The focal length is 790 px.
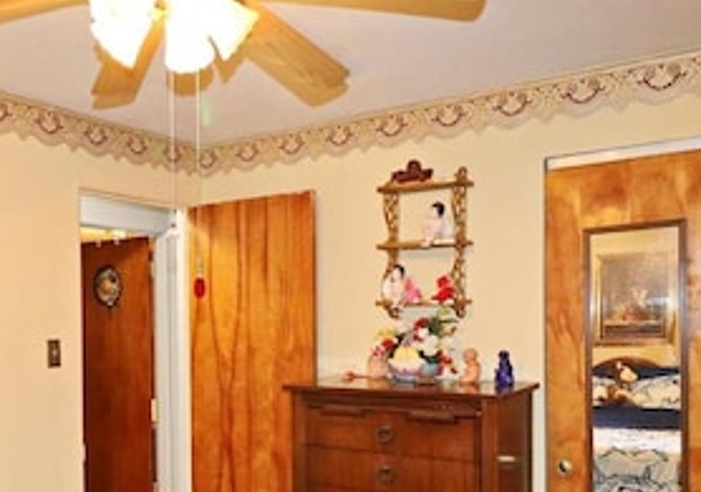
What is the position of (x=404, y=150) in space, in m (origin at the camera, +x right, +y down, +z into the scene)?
(0.21, -0.39, 3.51)

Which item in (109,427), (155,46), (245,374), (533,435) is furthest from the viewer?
(109,427)

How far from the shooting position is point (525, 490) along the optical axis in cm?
303

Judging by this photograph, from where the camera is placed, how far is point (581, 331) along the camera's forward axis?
3.07 metres

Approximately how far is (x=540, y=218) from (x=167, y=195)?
5.76 feet

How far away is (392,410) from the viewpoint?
9.43 feet

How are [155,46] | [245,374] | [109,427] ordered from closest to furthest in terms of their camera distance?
1. [155,46]
2. [245,374]
3. [109,427]

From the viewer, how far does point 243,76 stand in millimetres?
3026

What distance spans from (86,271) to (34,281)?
2502mm

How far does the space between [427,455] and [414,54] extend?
139 cm

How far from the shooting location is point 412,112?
11.5 feet

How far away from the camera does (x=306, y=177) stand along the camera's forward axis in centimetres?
374

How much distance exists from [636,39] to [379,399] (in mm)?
1457

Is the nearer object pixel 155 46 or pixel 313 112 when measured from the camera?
pixel 155 46

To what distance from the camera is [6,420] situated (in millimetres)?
2909

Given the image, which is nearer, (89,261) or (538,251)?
(538,251)

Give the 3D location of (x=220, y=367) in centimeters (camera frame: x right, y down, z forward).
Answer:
(-63, 59, 375)

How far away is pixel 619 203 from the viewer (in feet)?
10.1

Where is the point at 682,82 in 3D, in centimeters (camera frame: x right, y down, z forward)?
(112, -54, 305)

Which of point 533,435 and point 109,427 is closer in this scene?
point 533,435

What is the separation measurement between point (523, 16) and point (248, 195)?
171cm

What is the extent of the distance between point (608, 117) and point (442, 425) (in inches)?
50.5

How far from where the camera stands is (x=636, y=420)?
2971 mm
